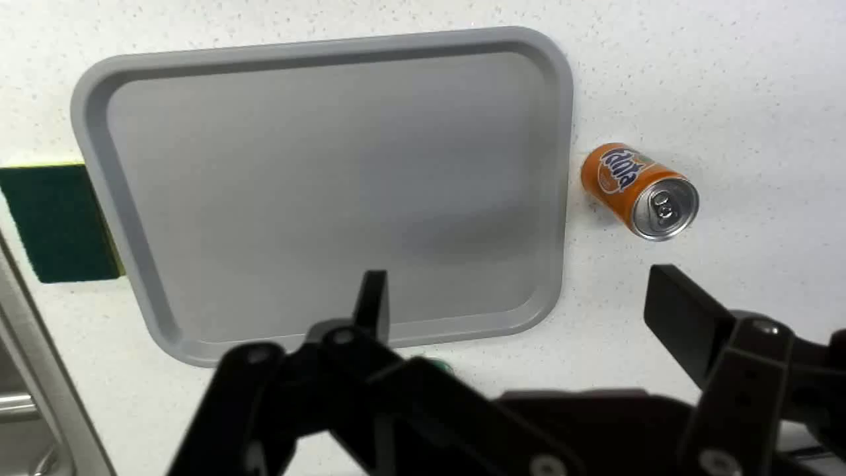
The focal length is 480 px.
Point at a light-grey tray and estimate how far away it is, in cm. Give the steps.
Position in the image: (297, 192)
Edge pixels: (105, 216), (569, 181)
Apparent size = sqrt((569 - 105)^2 + (216 - 181)^2) = 465 px
Physical size: about 41.5 cm
Distance from the camera = focal length * physical size / apparent size = 480 * 41.5 / 465 = 42.8 cm
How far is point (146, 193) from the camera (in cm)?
43.1
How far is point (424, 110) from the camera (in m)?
0.425
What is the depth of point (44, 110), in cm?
39.8
